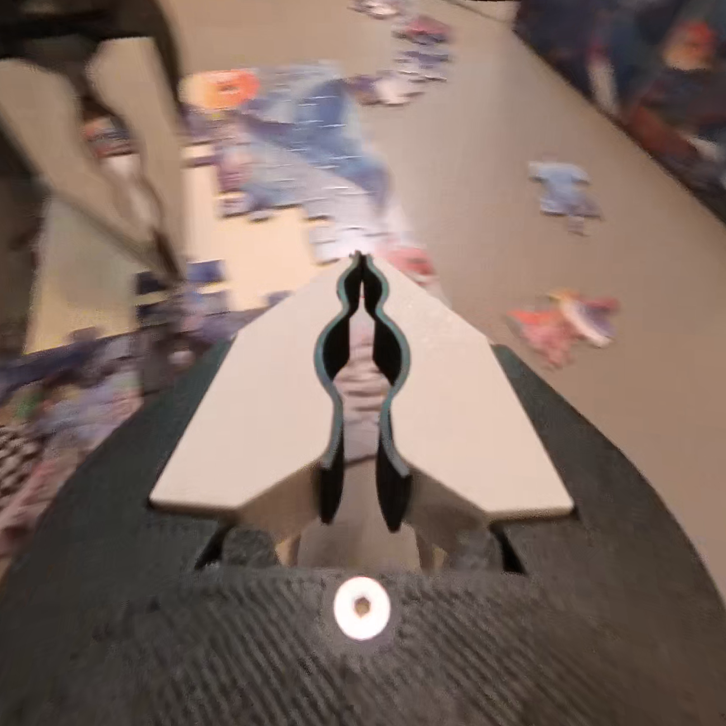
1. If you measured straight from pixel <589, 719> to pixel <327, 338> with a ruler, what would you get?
Around 6.9 centimeters, point to point.
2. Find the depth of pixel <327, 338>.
I'd estimate 9.7 centimeters.
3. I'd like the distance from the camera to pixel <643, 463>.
Its depth is about 20.5 centimeters.
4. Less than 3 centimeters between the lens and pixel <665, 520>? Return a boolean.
false
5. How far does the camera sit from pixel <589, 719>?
Estimated at 4.8 centimeters.
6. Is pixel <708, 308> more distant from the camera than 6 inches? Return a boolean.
true
